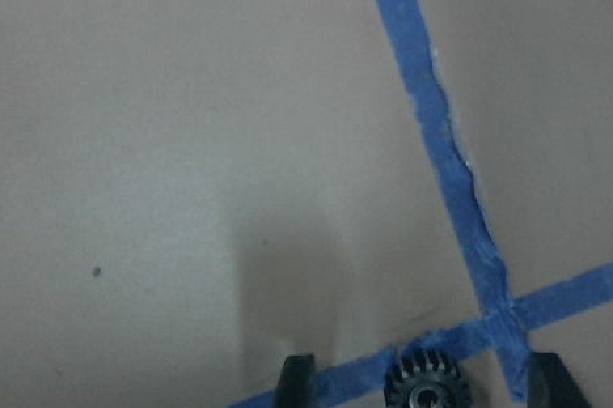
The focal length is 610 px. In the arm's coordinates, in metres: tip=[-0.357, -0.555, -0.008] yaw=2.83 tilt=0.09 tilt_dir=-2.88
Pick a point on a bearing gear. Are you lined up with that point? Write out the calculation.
Bearing gear: pixel (427, 389)
Going straight down, the gripper lands at: (421, 385)
Offset right in the image ≈ 0.002 m
Offset up in the image ≈ 0.002 m
Image right, in the arm's axes = (cos(yaw), sin(yaw)) = (cos(2.83), sin(2.83)) = (-0.952, 0.307)
Image up, in the arm's axes = (-sin(yaw), cos(yaw)) = (-0.307, -0.952)
Move = offset right × image right + offset up × image up = 0.002 × (-0.952, 0.307) + 0.002 × (-0.307, -0.952) = (-0.003, -0.001) m
New position = tip + move = (-0.357, -0.555) + (-0.003, -0.001) = (-0.360, -0.556) m
Distance to move = √((-0.003)² + (-0.001)²) = 0.003 m
Lined up (within 0.02 m)? 0.003 < 0.02, so yes
